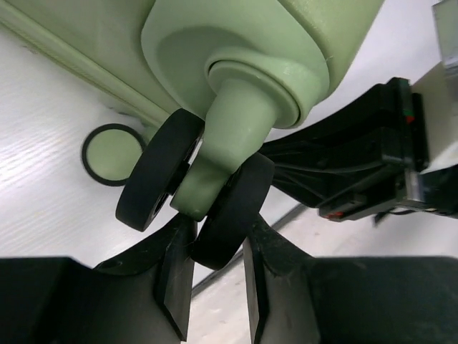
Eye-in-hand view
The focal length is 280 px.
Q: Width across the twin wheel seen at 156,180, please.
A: It's about 1.9 centimetres across.
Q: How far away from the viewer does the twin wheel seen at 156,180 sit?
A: Depth: 10.7 centimetres.
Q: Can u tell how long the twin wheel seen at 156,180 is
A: I'd put the twin wheel seen at 156,180 at 5.2 centimetres.
